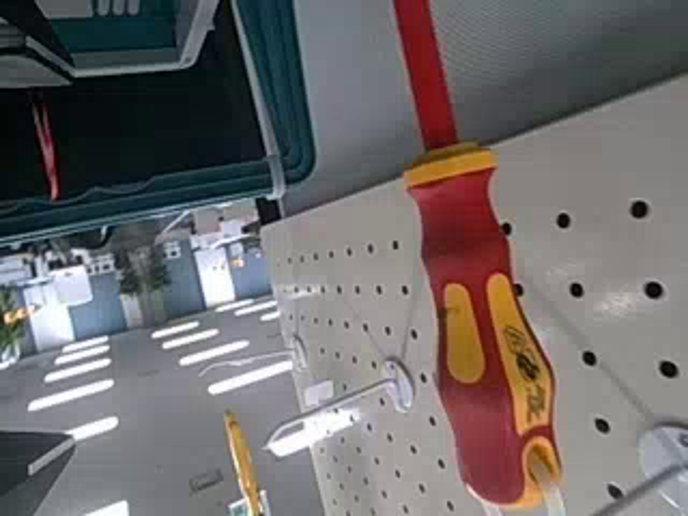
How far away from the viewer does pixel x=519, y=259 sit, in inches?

8.6 in.

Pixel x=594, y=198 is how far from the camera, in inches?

7.2 in.

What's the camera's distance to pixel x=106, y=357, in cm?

527.1 cm.

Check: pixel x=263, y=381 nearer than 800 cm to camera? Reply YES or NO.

YES.

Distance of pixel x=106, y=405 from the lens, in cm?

438.2 cm.

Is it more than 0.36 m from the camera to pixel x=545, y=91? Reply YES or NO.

NO.

